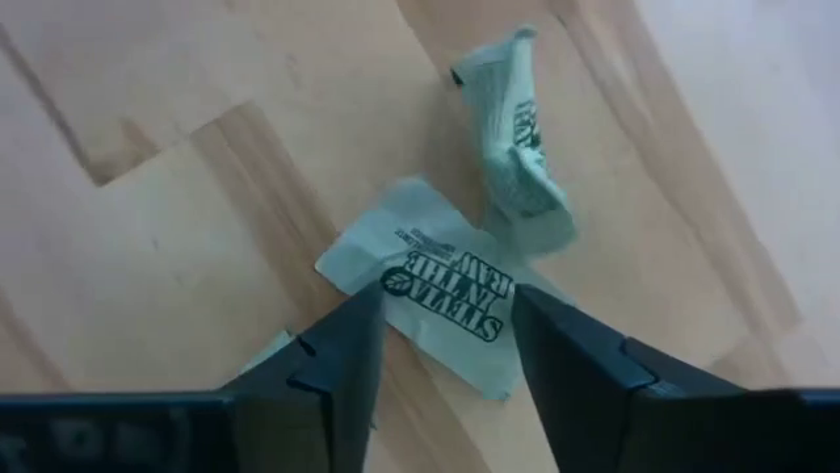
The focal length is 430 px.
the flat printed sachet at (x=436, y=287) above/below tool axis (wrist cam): up 0.7 centimeters
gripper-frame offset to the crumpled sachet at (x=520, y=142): right 1.4 centimeters, up 4.1 centimeters, forward 0.6 centimeters
